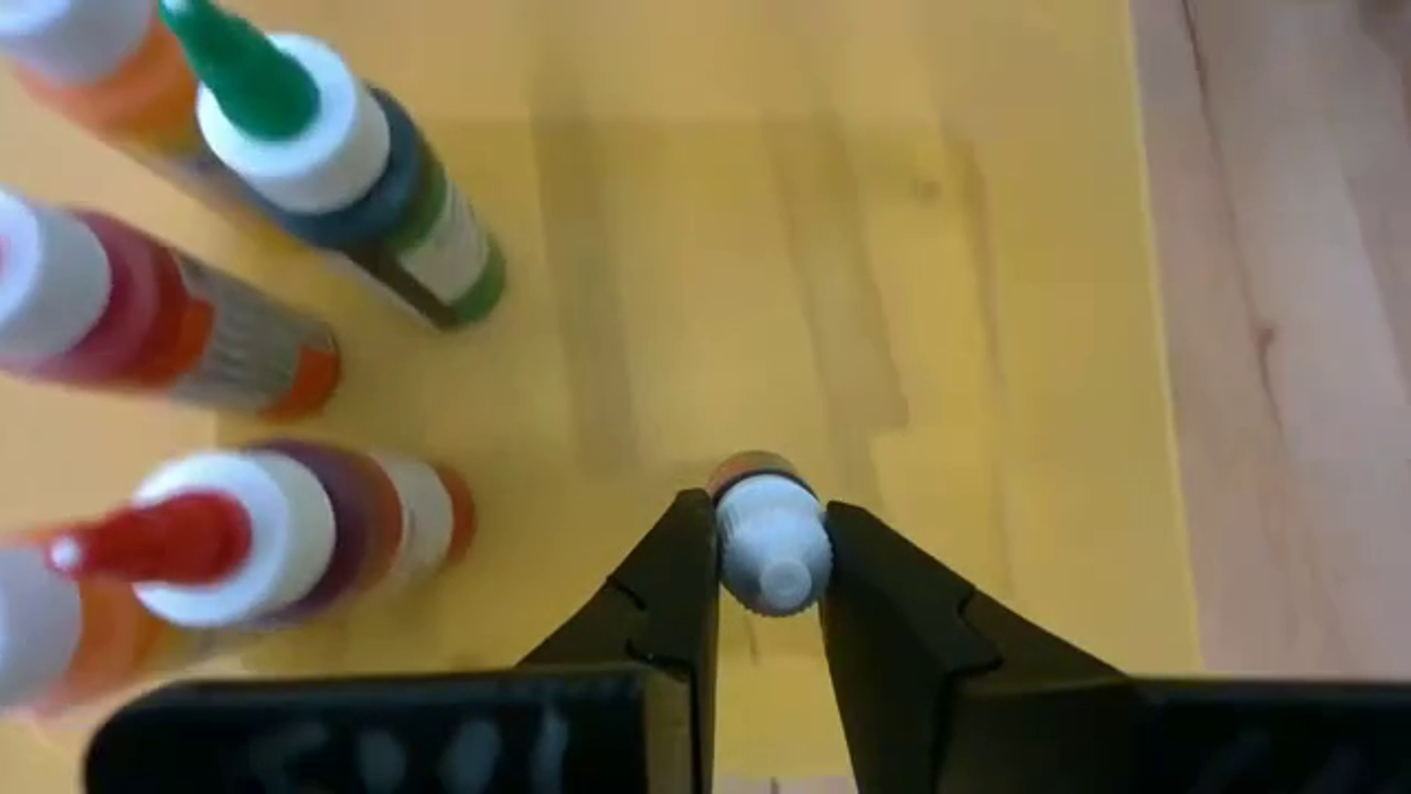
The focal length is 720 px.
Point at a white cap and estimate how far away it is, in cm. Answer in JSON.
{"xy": [56, 276], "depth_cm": 12.1}
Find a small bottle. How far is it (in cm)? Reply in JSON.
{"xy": [124, 318], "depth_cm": 13.4}
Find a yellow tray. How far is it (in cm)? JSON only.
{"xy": [805, 190], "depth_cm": 22.8}
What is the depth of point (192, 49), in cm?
10.7
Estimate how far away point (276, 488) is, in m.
0.115
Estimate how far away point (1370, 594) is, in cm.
21.9
